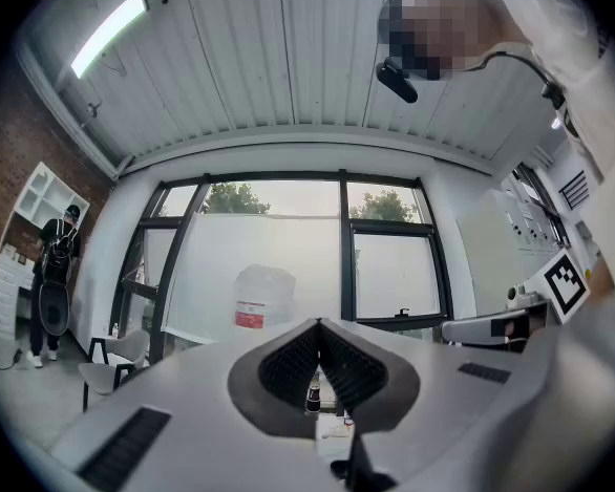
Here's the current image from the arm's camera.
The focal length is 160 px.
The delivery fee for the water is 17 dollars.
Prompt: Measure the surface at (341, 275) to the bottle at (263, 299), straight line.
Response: ~70.9cm

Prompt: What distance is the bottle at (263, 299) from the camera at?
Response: ~58.9cm

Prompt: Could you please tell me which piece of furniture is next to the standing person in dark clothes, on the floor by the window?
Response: A chair.

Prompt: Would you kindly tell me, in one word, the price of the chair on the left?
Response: Unknown; the photo can't show it.

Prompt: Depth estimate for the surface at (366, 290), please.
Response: ~115.4cm

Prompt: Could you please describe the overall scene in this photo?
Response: This is a wide, fisheye view of an indoor room with a pale ribbed ceiling, a brick wall on the left and large dark-framed windows in the middle. A gripper with dark textured jaws is in the foreground, and a person in dark clothes stands at the far left near white shelves and a chair. Part of another person, with the face blurred out, appears at the top right.

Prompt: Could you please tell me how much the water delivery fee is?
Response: The water delivery fee is 17 dollars.

